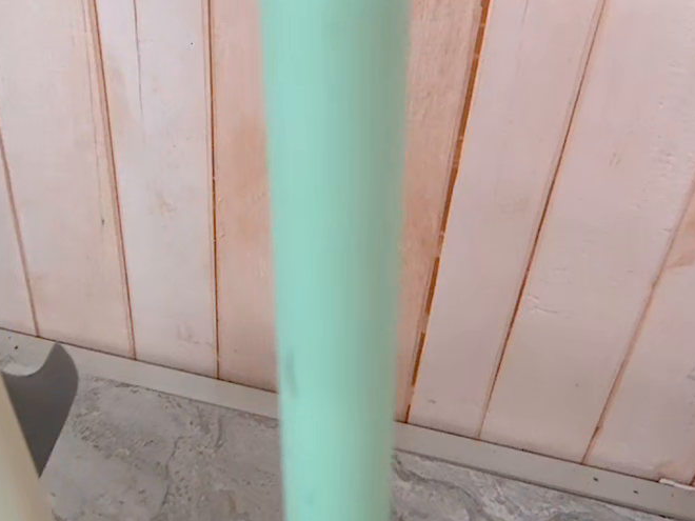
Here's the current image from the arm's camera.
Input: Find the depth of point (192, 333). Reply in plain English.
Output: It's roughly 49.1 cm from the lens.
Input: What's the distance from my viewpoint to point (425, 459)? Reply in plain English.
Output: About 45.1 cm.
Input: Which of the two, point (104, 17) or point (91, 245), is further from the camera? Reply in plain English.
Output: Point (91, 245), it's more distant.
